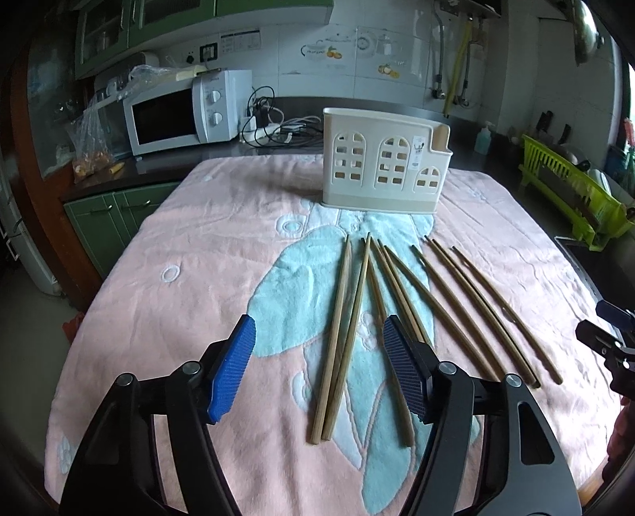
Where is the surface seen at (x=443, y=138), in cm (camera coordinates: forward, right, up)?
(32.0, 19.5, 18.7)

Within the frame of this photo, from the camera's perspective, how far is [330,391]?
170mm

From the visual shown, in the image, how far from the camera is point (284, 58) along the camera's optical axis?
2.541ft

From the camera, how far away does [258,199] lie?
379mm

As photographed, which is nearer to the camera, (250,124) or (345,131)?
(345,131)

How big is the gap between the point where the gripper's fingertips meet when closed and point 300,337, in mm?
86

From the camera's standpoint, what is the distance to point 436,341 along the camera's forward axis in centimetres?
20.4

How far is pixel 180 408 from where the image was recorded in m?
0.05

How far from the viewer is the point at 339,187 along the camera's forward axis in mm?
349

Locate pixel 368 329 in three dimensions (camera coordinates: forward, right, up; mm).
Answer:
(216, 45, -67)

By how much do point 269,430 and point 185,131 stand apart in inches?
33.48

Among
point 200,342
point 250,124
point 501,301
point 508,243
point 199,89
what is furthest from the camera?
point 250,124

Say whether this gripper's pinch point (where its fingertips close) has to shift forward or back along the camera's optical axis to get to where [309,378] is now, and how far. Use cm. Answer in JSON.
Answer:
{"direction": "forward", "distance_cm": 4.8}

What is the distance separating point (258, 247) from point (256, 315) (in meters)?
0.10

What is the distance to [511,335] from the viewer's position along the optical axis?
0.19m

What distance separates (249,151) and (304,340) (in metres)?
0.60

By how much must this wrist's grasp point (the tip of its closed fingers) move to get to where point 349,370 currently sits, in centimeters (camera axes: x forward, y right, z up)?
(5.5, 2.5, -5.9)

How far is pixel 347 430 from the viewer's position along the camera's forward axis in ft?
0.48

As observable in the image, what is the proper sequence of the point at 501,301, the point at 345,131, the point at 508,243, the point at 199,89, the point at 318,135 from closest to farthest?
the point at 501,301
the point at 345,131
the point at 508,243
the point at 199,89
the point at 318,135

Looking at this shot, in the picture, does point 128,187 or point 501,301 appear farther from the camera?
point 128,187

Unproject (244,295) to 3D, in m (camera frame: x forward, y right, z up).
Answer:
(0.236, -0.076, -0.040)

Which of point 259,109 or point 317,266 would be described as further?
point 259,109

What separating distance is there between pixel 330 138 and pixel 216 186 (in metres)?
0.24

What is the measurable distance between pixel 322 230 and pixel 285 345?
0.562ft

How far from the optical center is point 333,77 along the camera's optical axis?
33.26 inches

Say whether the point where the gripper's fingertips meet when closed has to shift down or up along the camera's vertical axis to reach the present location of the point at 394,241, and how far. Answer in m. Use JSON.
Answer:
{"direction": "up", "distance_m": 0.054}

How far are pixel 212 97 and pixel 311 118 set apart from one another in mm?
455
